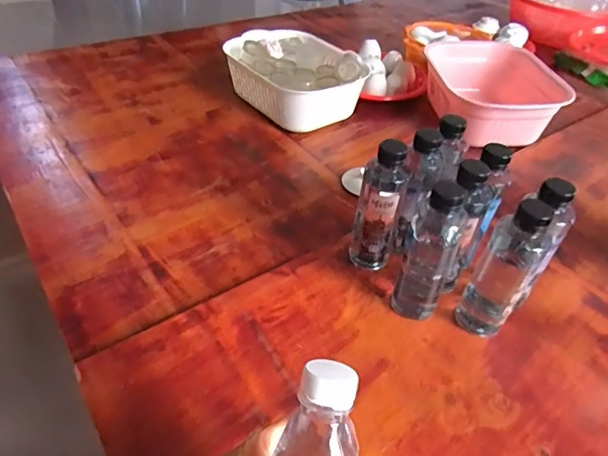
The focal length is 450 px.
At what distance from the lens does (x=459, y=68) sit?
3.262ft

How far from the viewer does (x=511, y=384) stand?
0.488 metres

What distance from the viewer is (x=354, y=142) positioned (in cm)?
86.8

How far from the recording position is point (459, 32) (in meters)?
1.245

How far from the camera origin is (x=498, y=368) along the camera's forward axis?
500 millimetres

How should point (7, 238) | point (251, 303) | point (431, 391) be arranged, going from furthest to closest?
point (7, 238)
point (251, 303)
point (431, 391)

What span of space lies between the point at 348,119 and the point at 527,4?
0.832 m

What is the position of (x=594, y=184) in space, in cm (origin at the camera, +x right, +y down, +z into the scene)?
(50.5, -7.6, 78.1)

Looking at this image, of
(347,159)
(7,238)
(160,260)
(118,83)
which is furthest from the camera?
(7,238)

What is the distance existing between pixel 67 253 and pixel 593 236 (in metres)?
0.765

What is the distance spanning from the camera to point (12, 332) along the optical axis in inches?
70.44

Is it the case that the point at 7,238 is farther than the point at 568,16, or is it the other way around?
the point at 7,238

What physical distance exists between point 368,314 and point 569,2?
1.284 metres

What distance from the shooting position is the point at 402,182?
20.21 inches

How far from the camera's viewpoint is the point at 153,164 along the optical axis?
0.761 m

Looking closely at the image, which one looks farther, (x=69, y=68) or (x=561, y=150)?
(x=69, y=68)

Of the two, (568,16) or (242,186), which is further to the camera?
(568,16)

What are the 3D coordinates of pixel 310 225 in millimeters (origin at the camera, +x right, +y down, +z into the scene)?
(10, -4, 687)

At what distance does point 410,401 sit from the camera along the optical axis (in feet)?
1.542

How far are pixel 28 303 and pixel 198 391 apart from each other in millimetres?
1673

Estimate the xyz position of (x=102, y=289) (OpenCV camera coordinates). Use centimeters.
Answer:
(-25.2, 7.6, 56.0)

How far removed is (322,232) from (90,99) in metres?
0.600

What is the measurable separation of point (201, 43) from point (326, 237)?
0.780 m
